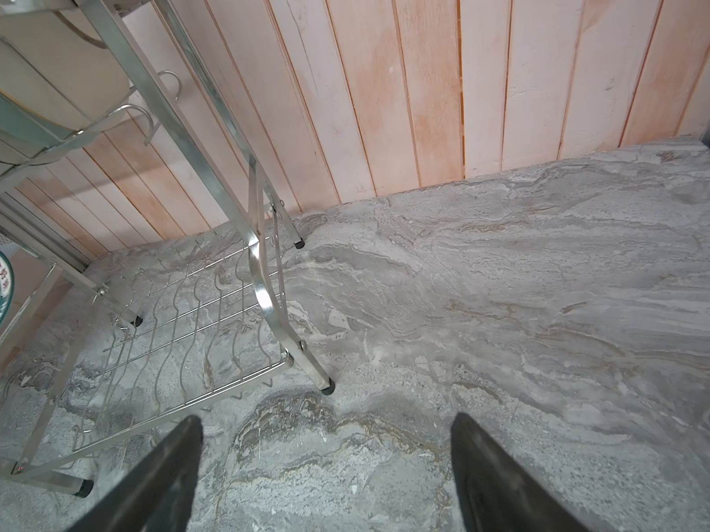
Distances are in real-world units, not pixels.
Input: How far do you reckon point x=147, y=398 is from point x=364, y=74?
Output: approx. 0.505 m
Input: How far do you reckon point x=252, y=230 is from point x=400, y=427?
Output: approx. 0.216 m
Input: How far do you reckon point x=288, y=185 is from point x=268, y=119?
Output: approx. 0.109 m
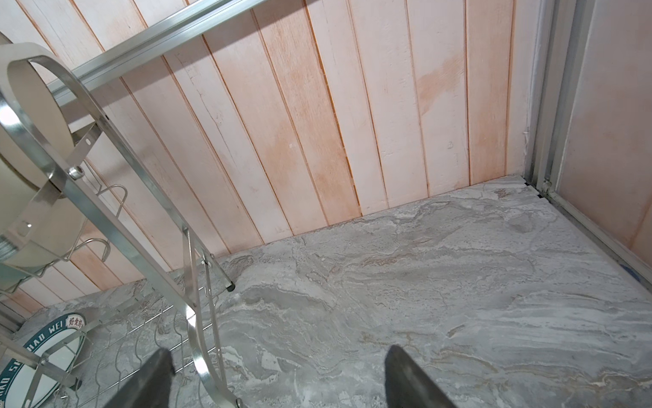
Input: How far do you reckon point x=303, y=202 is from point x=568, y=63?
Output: approx. 0.389 m
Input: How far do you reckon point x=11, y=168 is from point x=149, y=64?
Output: approx. 0.282 m
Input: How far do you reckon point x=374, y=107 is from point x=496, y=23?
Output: approx. 0.167 m
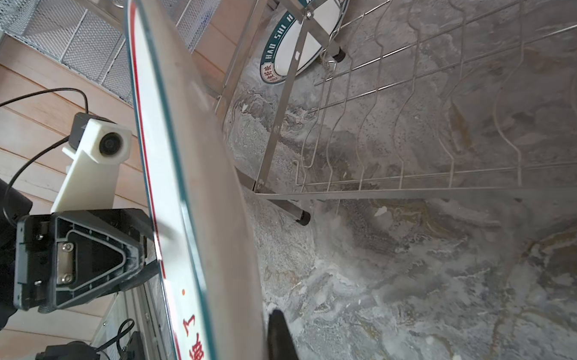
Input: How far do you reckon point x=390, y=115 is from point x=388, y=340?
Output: approx. 0.204 m
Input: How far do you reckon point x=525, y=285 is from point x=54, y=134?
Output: approx. 0.735 m
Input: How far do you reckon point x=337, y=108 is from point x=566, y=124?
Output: approx. 0.220 m
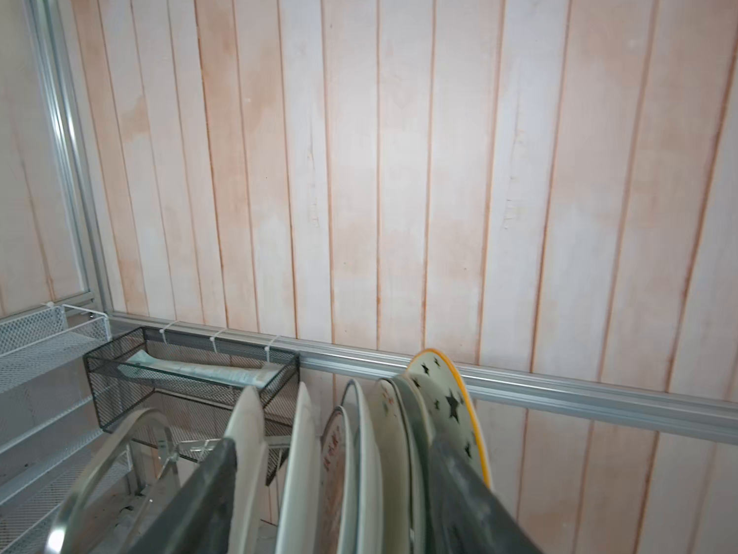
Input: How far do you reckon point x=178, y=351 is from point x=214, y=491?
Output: approx. 0.615 m
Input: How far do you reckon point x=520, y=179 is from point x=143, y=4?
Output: approx. 0.643 m
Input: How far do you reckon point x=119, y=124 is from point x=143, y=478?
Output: approx. 0.719 m
